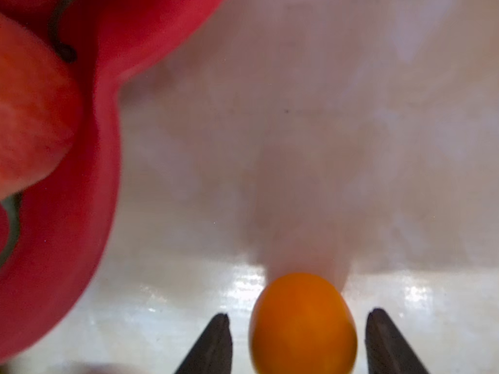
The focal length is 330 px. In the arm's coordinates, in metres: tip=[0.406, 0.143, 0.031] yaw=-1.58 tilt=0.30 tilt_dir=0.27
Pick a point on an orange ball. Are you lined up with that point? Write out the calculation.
Orange ball: at (302, 330)
Spot straight below the gripper: (295, 329)
Error right in the picture: about 0.003 m
Error up in the picture: about 0.005 m
Picture right, in the arm's axes = (cos(yaw), sin(yaw)) = (cos(-1.58), sin(-1.58)) = (-0.009, -1.000)
Picture up, in the arm's axes = (-sin(yaw), cos(yaw)) = (1.000, -0.009)
Move = error right * picture right + error up * picture up = 0.003 * (-0.009, -1.000) + 0.005 * (1.000, -0.009) = (0.005, -0.003) m
Goal = tip + move = (0.406, 0.143) + (0.005, -0.003) = (0.411, 0.140) m
Length of the move = sqrt(0.005^2 + (-0.003)^2) = 0.006 m
Lined up (within 0.02 m)? 0.006 < 0.02, so yes
